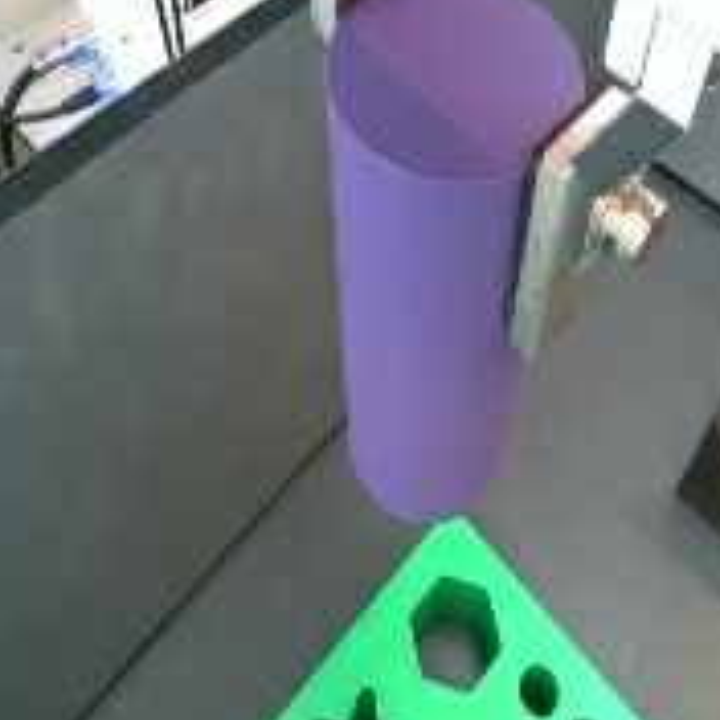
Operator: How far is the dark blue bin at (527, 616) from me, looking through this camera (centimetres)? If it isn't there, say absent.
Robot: absent
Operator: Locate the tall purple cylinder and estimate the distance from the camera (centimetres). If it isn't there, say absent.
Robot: (443, 255), 12.3 cm
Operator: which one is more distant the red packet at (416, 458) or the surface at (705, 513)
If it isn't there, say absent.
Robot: absent
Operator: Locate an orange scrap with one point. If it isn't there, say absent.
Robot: absent
